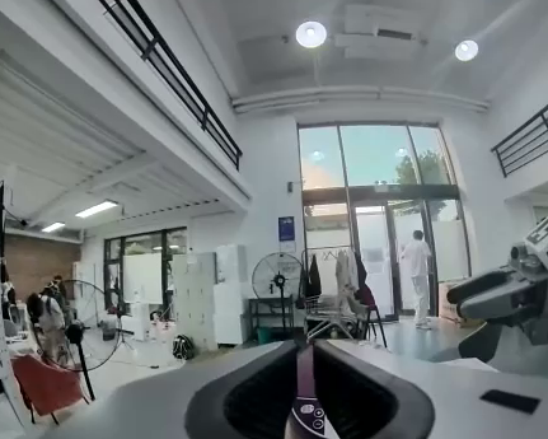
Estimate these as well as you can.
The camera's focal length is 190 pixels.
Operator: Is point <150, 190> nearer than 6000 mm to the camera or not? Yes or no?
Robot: Yes
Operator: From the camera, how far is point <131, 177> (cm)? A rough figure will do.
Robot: 271
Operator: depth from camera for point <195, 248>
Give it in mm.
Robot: 3915
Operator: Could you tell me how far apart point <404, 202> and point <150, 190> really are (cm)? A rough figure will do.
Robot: 490
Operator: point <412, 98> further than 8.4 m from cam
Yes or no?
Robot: No
